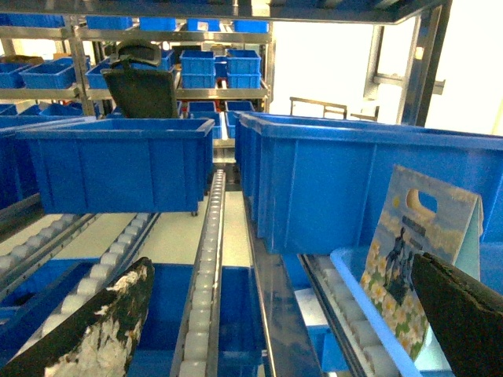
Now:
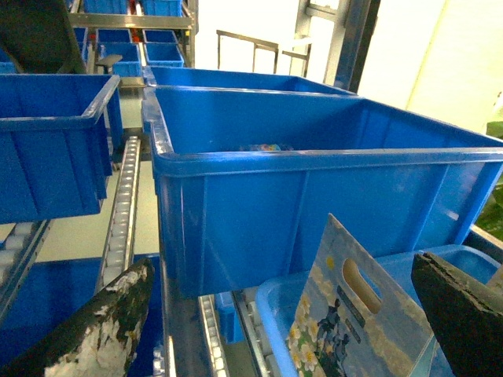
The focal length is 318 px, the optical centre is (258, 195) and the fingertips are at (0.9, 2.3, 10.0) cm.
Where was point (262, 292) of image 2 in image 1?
[337, 253]
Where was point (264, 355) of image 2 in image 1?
[337, 302]
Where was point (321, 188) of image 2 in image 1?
[387, 160]
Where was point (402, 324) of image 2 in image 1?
[453, 210]
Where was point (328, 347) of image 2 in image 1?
[396, 272]
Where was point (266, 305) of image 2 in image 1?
[339, 260]
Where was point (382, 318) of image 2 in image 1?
[438, 217]
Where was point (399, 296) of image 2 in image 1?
[450, 191]
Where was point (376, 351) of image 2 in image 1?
[435, 245]
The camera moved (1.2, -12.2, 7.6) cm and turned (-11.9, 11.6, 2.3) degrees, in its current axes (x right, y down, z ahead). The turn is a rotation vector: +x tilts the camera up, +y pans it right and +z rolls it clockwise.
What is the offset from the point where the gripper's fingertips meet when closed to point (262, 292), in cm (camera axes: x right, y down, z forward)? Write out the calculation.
In image 1: (337, 253)
Lens distortion: small
With the camera's turn undone = (337, 253) rotated by (11.9, -11.6, -2.3) degrees = (271, 184)
Parallax in y = 184 - 292 = -108 px
Pixels from centre = 184 - 195 = -11 px
Depth = (focal length × move down - pixels from centre × move ahead) / parallax = (318 × (-12.2) - (-11) × 7.6) / (-108) = (-3879.6 - (-83.6)) / (-108) = -3796 / (-108) = 35.1 cm
Right of the camera = (x - centre x) × depth / focal length = (262 - 258) × 35.1 / 318 = 0.4 cm
Down from the camera = (y - centre y) × depth / focal length = (292 - 195) × 35.1 / 318 = 10.7 cm
From the fingertips = (right, down, depth) - fingertips = (0.4, 10.7, 35.1) - (0.9, 2.3, 10.0) = (-0.5, 8.4, 25.1) cm
Between the fingers? no
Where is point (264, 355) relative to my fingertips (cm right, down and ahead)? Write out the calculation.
In image 1: (337, 302)
Lens distortion: small
With the camera's turn undone = (337, 302) rotated by (11.9, -11.6, -2.3) degrees = (272, 228)
Parallax in y = 228 - 355 = -127 px
Pixels from centre = 228 - 195 = 33 px
Depth = (focal length × move down - pixels from centre × move ahead) / parallax = (318 × (-12.2) - 33 × 7.6) / (-127) = (-3879.6 - 250.8) / (-127) = -4130.4 / (-127) = 32.5 cm
Right of the camera = (x - centre x) × depth / focal length = (264 - 258) × 32.5 / 318 = 0.6 cm
Down from the camera = (y - centre y) × depth / focal length = (355 - 195) × 32.5 / 318 = 16.4 cm
From the fingertips = (right, down, depth) - fingertips = (0.6, 16.4, 32.5) - (0.9, 2.3, 10.0) = (-0.3, 14.1, 22.5) cm
Between the fingers? no
